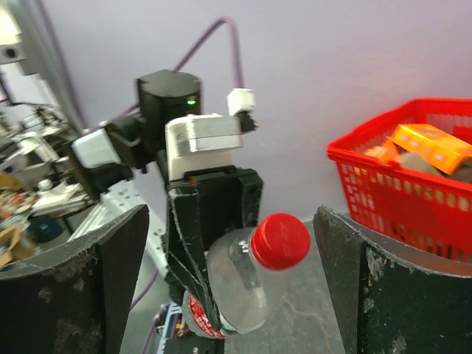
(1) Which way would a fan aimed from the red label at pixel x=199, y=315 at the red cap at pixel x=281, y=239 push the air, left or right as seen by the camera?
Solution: right
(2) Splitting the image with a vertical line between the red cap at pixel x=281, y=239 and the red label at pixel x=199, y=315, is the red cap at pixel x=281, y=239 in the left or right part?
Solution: right
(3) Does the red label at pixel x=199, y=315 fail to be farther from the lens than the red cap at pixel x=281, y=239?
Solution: no
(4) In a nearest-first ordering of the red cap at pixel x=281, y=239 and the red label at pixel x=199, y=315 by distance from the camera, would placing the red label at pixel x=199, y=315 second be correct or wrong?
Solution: correct
